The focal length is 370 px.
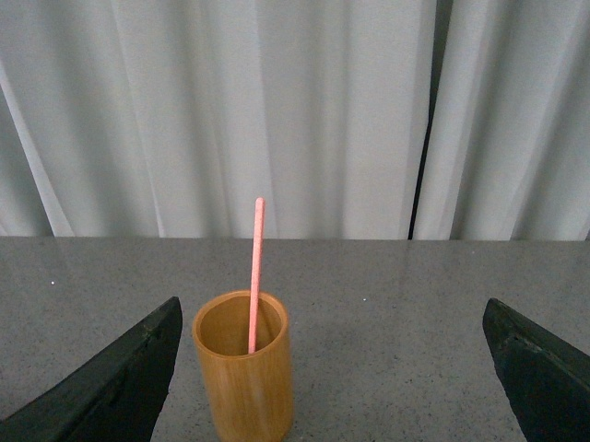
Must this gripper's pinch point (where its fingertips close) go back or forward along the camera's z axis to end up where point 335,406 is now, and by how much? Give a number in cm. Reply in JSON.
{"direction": "forward", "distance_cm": 27.5}

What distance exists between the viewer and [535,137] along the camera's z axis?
0.55 meters

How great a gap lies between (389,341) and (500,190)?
345mm

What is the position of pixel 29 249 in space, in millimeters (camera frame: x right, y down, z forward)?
(-471, 41, 645)

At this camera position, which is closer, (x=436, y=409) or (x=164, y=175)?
(x=436, y=409)

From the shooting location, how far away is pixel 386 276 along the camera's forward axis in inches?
22.19

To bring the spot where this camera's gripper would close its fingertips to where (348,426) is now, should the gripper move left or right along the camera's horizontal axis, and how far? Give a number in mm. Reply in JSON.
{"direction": "right", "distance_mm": 44}

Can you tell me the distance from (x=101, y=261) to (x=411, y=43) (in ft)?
1.90

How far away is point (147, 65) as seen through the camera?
51.8 centimetres

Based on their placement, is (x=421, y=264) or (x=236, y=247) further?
(x=236, y=247)

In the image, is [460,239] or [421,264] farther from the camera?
[460,239]

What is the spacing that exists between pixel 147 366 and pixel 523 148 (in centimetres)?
64.0

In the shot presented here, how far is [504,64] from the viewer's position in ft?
1.76

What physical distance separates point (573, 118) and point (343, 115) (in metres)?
0.36

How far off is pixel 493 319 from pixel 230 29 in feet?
1.68

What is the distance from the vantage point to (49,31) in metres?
0.52

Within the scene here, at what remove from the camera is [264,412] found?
305mm

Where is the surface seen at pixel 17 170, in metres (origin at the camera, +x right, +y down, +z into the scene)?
(-0.484, -0.096, 0.632)

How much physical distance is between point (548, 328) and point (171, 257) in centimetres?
56.1

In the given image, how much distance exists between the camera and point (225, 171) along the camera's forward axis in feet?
2.09

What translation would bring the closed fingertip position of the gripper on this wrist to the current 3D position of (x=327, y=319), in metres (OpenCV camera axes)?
(0.035, 0.102, 0.384)

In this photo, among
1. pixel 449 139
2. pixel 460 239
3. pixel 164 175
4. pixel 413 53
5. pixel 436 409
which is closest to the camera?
pixel 436 409

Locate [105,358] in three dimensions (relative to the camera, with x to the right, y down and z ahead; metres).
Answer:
(-0.039, 0.027, 0.074)

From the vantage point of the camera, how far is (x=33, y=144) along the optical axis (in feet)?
1.89

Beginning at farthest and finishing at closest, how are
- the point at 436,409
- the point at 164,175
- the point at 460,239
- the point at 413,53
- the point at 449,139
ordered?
the point at 460,239, the point at 164,175, the point at 449,139, the point at 413,53, the point at 436,409

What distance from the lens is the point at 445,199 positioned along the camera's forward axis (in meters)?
0.61

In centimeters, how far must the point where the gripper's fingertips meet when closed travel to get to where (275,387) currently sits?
22.9
